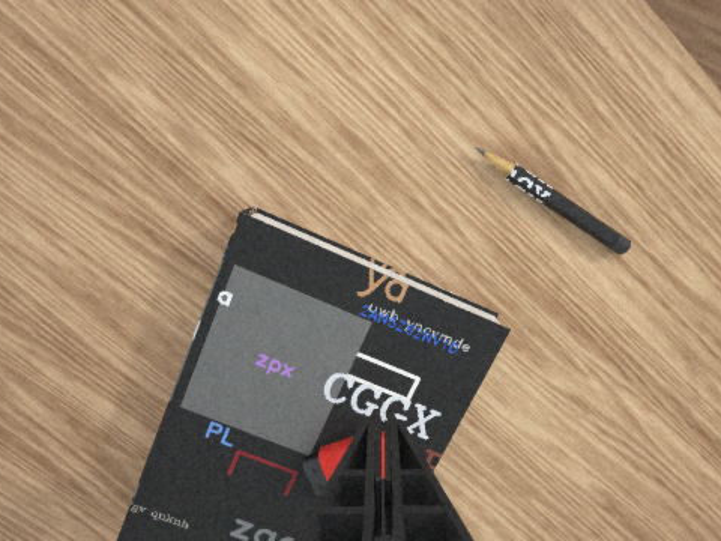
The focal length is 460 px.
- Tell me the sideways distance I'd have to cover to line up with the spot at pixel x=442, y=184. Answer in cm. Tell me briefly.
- Best guess: 2.8 cm right.
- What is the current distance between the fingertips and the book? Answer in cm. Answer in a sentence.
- The fingertips are 7.1 cm from the book.
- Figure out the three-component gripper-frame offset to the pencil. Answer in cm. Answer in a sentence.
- 8.0 cm right, 7.2 cm up and 7.3 cm forward to get there.
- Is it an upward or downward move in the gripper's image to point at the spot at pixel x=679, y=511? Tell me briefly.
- Down, in the image.
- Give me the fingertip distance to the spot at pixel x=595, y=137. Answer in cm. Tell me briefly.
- Around 16.1 cm, I'd say.
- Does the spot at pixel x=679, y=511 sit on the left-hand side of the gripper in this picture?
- No
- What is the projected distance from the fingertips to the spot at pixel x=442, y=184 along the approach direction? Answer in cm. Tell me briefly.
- 8.1 cm ahead.
